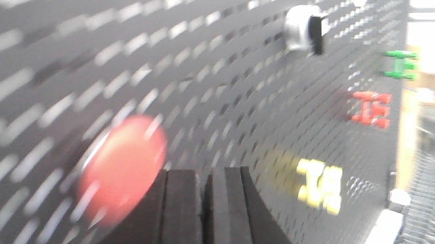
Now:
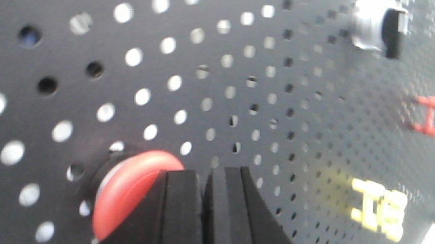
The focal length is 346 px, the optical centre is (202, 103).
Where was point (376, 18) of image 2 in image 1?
[302, 24]
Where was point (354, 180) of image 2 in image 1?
[299, 163]
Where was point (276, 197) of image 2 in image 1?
hidden
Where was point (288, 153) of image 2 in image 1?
[237, 138]
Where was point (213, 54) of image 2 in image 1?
[168, 55]
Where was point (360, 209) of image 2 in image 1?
[307, 189]
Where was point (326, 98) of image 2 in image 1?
[266, 91]
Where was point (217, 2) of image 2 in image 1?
[169, 14]
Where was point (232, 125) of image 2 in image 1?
[187, 113]
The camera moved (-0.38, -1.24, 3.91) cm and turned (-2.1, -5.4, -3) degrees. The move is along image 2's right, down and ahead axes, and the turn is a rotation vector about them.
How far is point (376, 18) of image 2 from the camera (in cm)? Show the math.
Same point in image 1: (302, 24)
Lens distortion: small
Corrected for the turn = (302, 24) rotated by (2.1, 5.4, 3) degrees = (344, 14)
Parallax in x = 344 - 376 = -32 px
Pixels from centre = 344 - 202 = 142 px
Depth = (focal length * move right - pixels from centre * move ahead) / parallax = (346 * (-0.38) - 142 * 3.91) / (-32) = (-131.48 - 555.22) / (-32) = -686.7 / (-32) = 21.5 cm
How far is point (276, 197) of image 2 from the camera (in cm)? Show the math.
Same point in image 1: hidden, so can't triangulate
Depth: about 21.3 cm
